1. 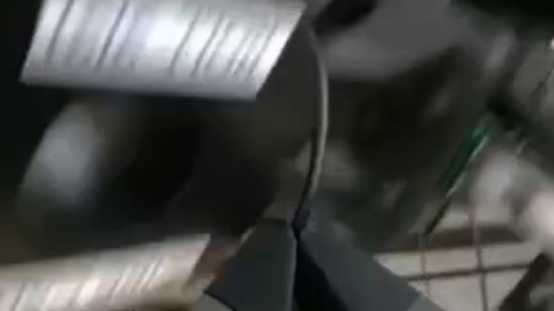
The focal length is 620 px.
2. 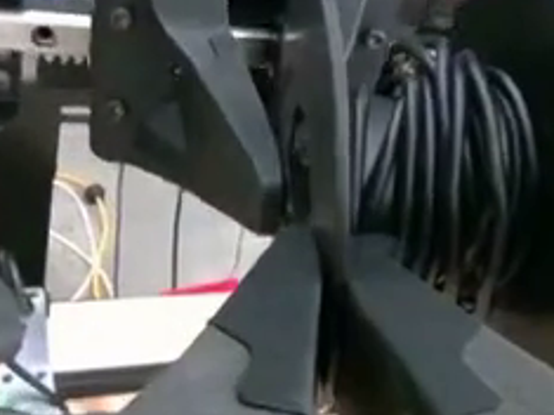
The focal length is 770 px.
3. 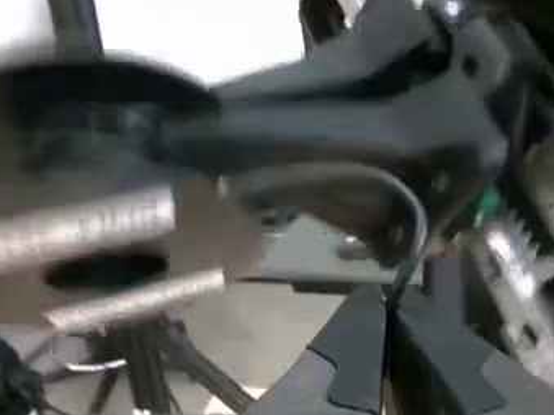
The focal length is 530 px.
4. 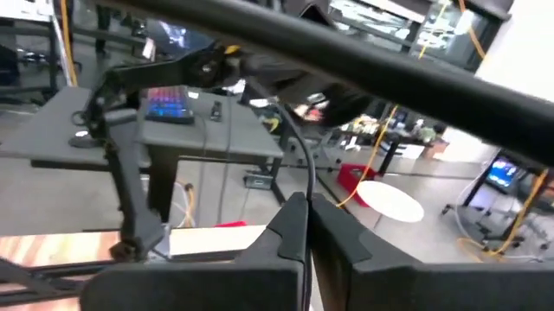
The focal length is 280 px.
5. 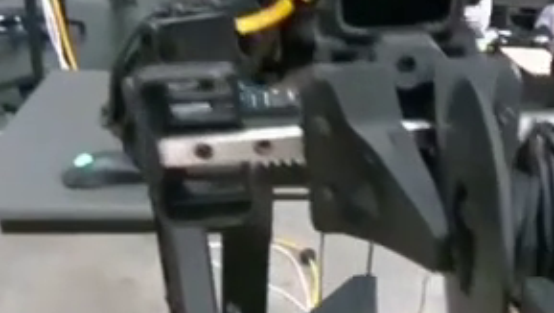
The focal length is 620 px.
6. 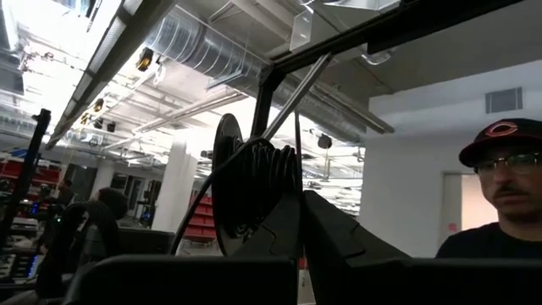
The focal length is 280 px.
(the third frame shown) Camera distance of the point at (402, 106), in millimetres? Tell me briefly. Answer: It's roughly 138 millimeters from the lens.
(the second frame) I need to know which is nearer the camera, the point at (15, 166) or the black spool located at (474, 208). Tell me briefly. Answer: The closer one is the black spool located at (474, 208).
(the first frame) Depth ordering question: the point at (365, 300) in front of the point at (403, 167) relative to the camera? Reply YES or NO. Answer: YES
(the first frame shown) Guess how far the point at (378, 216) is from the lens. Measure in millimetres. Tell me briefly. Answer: Looks like 150 millimeters.
